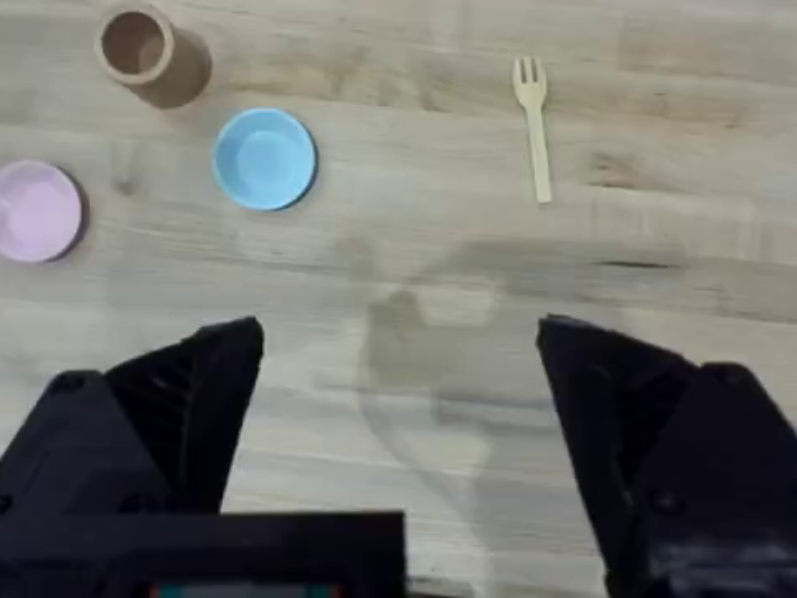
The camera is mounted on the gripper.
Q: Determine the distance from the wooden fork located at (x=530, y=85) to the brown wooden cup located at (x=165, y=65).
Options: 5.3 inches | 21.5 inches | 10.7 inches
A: 10.7 inches
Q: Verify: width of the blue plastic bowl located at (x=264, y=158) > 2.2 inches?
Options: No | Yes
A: Yes
